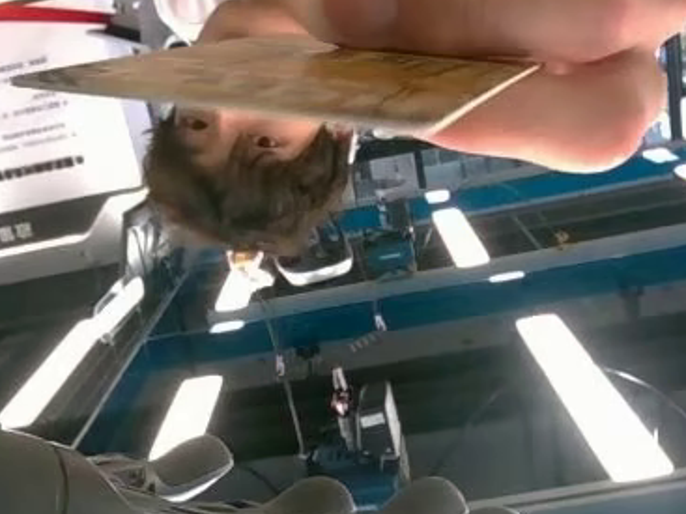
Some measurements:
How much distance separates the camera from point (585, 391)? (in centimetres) 307.3
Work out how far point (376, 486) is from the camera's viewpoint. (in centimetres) 225.9
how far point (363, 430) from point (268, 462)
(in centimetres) 134.6
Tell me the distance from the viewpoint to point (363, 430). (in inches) 87.6
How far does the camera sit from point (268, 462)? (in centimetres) 344.9
